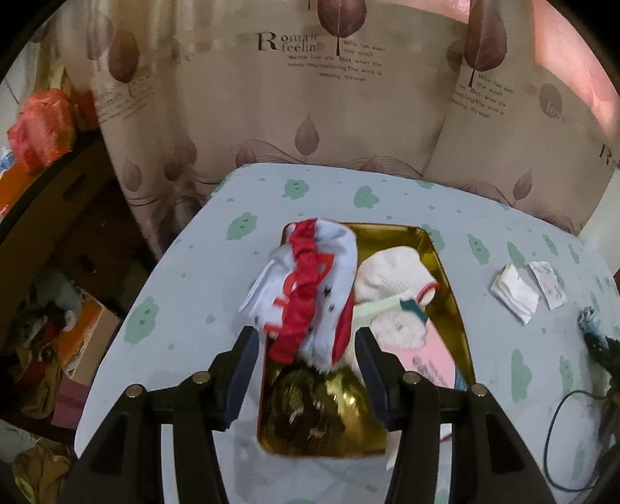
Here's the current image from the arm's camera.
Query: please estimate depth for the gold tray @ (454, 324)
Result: ~19.1 centimetres
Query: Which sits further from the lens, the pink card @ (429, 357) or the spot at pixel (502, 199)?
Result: The spot at pixel (502, 199)
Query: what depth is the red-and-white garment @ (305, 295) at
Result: ~18.0 centimetres
